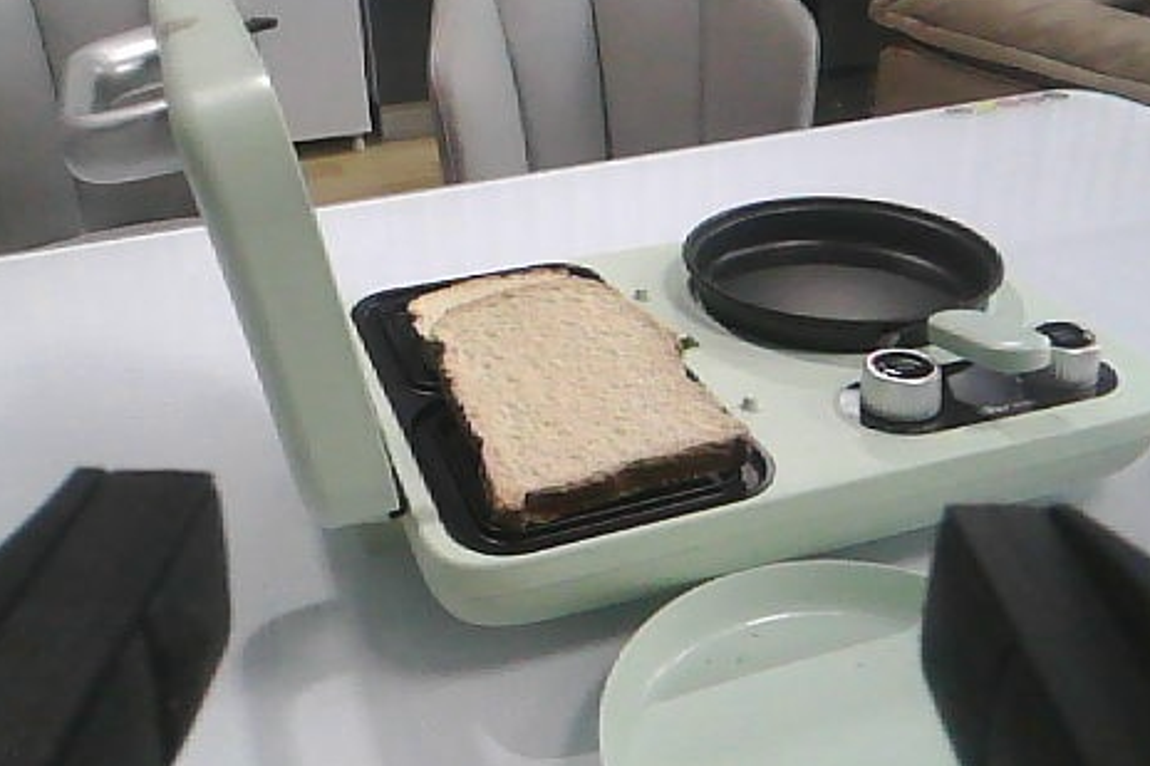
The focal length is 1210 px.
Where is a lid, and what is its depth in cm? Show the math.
Pixel: (229, 130)
Edge pixels: (222, 266), (321, 233)
Size in pixels = √((321 − 222)² + (266 − 233)²) = 104 px
Real size ≈ 3.1 cm
Distance = focal length × real size / size in pixels = 1210 × 3.1 / 104 = 36.1 cm
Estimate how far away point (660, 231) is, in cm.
88.4
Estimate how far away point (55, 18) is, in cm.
163.9
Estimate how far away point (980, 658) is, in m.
0.096
